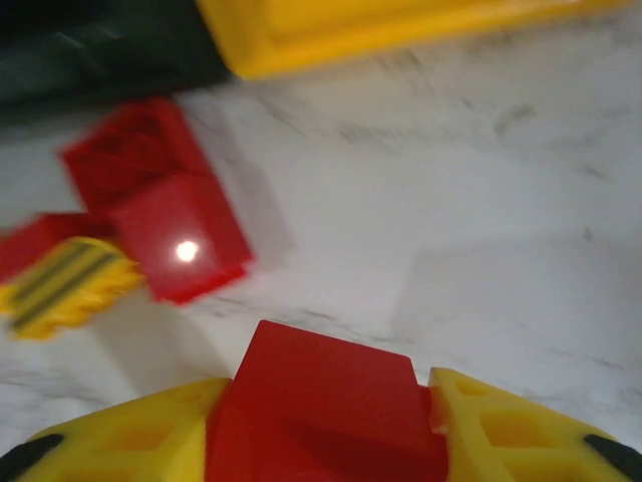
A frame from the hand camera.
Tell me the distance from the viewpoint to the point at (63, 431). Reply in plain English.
The point at (63, 431) is at a depth of 0.065 m.
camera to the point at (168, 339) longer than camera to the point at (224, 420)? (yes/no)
Yes
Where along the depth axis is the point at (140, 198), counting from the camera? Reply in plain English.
The range from the camera to the point at (140, 198) is 0.139 m.
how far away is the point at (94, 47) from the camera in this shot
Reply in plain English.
The estimated depth of the point at (94, 47) from the camera is 0.124 m.
